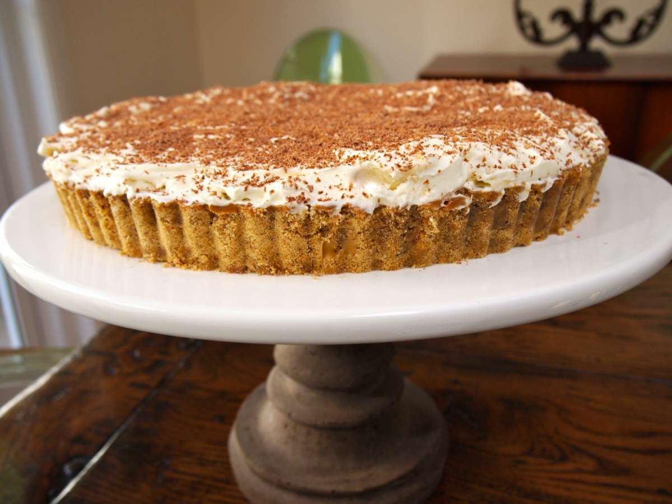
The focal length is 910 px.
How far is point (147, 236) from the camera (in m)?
0.412
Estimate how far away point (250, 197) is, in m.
0.391
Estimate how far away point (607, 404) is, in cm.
50.9
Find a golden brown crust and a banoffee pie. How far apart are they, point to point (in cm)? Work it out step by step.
Golden brown crust: at (329, 228), depth ~ 39.1 cm
Banoffee pie: at (325, 173), depth ~ 38.9 cm
Gap in the image plane ~ 2.3 cm
Depth gap = 39.1 - 38.9 = 0.2 cm
Distance = sqrt(gap in the image plane**2 + depth gap**2) = sqrt(2.3**2 + 0.2**2) = 2.3 cm
